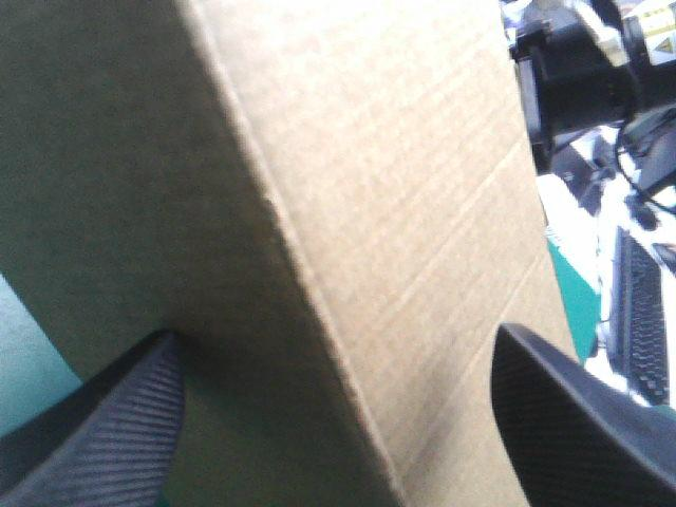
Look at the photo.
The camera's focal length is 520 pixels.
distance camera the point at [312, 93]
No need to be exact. The camera is 10 centimeters from the point at [312, 93].
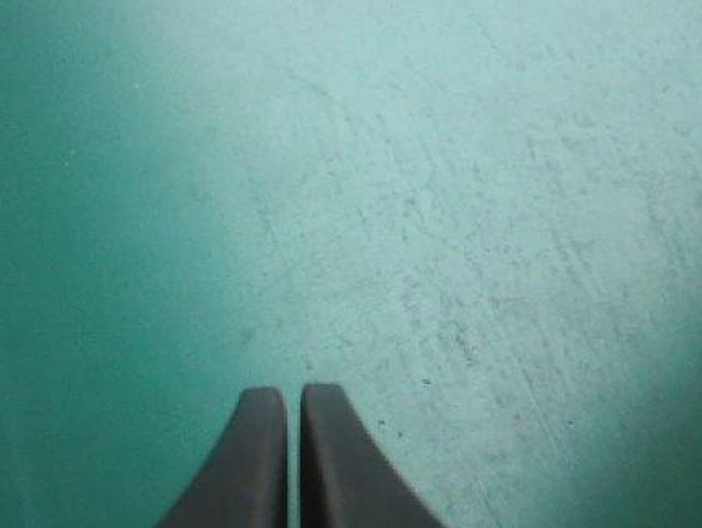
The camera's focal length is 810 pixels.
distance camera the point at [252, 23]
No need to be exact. The camera is 45 centimeters from the point at [252, 23].
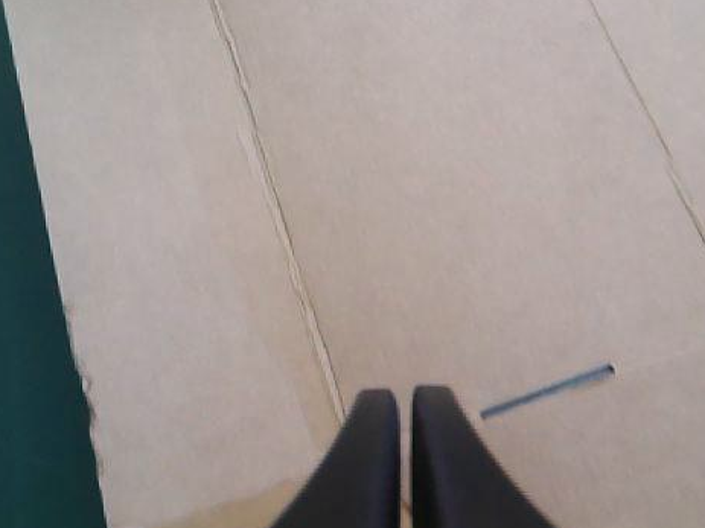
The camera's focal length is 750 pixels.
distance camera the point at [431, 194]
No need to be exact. The camera is 35 centimeters from the point at [431, 194].
